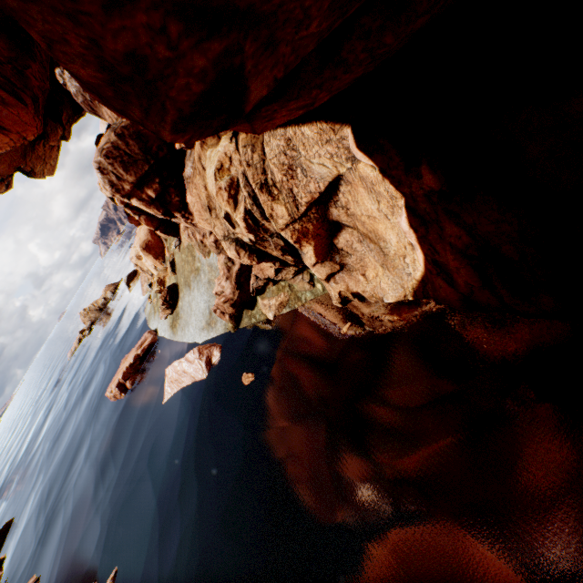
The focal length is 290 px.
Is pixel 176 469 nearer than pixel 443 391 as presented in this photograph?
No

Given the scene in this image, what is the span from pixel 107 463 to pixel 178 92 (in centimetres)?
1718

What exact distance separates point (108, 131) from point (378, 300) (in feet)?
27.7

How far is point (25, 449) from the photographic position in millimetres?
37219

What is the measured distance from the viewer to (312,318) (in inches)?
304

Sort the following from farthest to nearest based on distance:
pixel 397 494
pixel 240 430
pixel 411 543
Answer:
1. pixel 240 430
2. pixel 397 494
3. pixel 411 543

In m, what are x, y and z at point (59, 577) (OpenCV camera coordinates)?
(-9.39, 11.56, 11.80)

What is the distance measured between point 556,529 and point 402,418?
2.03 m

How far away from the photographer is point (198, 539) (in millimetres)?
6957

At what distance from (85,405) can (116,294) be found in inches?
945

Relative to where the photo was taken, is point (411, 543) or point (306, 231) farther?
point (306, 231)

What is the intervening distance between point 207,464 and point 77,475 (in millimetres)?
13914

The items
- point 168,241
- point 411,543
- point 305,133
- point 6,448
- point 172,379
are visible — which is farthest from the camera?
point 6,448

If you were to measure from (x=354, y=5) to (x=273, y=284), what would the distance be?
7036 mm

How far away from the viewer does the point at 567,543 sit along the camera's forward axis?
9.87ft

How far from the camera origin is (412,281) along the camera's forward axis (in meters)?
5.53

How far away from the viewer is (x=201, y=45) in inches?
71.3

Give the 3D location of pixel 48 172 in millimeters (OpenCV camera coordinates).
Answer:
(-17971, -8800, 21578)

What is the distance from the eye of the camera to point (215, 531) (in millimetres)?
6676

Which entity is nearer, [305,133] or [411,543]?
[411,543]

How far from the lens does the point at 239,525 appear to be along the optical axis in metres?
6.27

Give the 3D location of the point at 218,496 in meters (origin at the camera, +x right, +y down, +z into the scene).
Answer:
(-1.80, 5.02, 7.16)

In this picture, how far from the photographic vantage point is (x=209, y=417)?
29.7 ft
